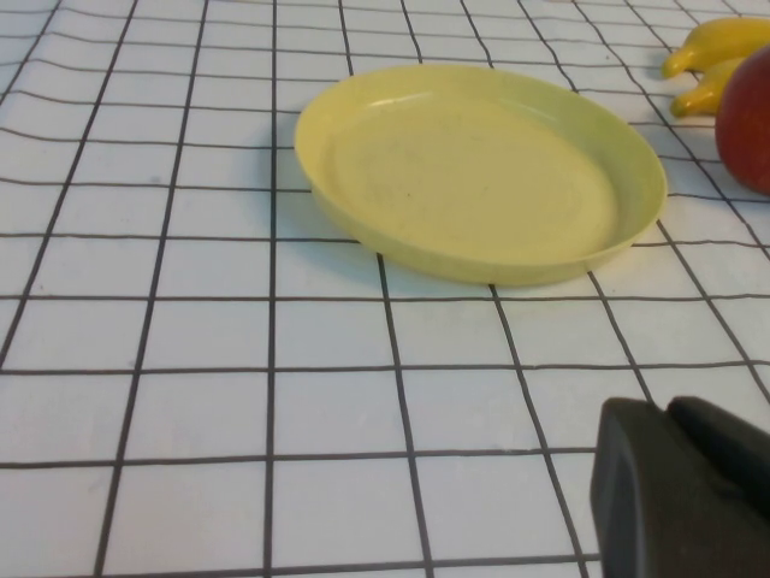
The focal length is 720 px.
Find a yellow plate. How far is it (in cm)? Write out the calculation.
Pixel: (483, 175)
Endpoints: (296, 141), (660, 209)
Size in pixels = sqrt((660 - 296)^2 + (209 - 141)^2) = 370 px
Physical size ≈ 17.9 cm
Distance = focal length * physical size / size in pixels = 720 * 17.9 / 370 = 34.8 cm
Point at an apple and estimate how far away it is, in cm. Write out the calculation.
Pixel: (744, 107)
Endpoints: (742, 63), (742, 183)
Size in pixels = 183 - 63 = 120 px
Physical size ≈ 6.3 cm
Distance = focal length * physical size / size in pixels = 720 * 6.3 / 120 = 37.8 cm
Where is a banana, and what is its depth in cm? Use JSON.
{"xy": [723, 39], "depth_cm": 49.4}
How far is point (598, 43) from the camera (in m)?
0.535
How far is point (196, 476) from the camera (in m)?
0.238
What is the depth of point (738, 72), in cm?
38.6
